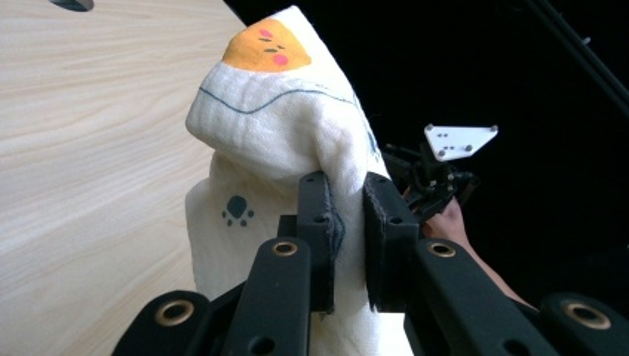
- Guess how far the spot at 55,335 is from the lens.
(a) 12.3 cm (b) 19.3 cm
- (b)
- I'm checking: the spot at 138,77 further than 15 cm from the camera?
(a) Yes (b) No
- (a)
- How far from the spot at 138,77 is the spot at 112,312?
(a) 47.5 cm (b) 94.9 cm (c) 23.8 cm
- (c)
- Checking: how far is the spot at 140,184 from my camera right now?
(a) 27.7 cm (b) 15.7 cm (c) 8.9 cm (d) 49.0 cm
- (a)
